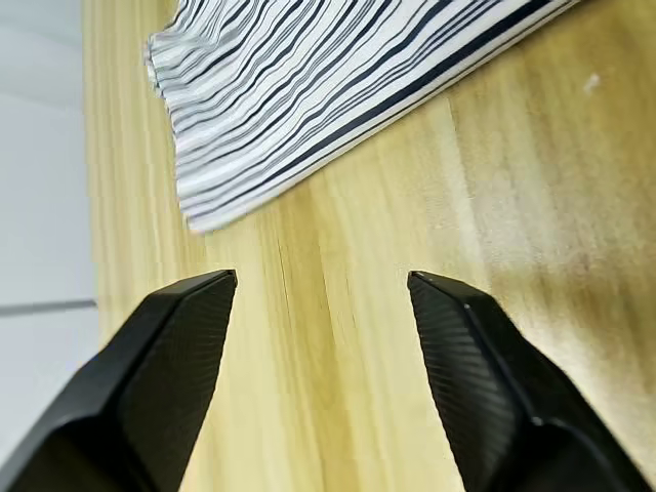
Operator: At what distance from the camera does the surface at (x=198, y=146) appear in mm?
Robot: Approximately 270 millimetres.
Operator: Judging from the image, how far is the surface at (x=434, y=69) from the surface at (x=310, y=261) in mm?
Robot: It's about 112 millimetres.
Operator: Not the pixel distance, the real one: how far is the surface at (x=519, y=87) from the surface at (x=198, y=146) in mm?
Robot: roughly 246 millimetres
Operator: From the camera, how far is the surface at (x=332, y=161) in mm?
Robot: Close to 169 millimetres.
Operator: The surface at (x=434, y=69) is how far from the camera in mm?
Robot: Roughly 125 millimetres from the viewpoint.
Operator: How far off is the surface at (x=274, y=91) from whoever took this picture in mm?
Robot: The depth is 200 millimetres.
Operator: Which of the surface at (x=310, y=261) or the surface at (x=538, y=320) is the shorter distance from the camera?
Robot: The surface at (x=538, y=320), I think.
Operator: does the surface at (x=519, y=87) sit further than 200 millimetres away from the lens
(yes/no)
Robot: no
